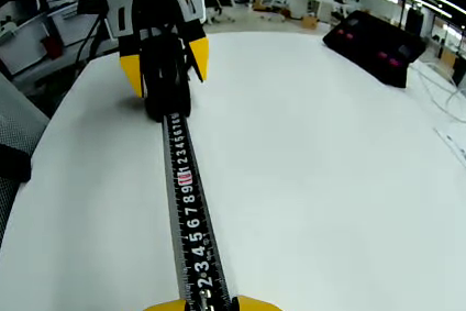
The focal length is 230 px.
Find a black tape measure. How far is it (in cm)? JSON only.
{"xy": [200, 271], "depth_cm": 12.7}
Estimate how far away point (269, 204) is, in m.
0.17
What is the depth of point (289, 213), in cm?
16.1
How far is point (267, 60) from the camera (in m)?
0.34
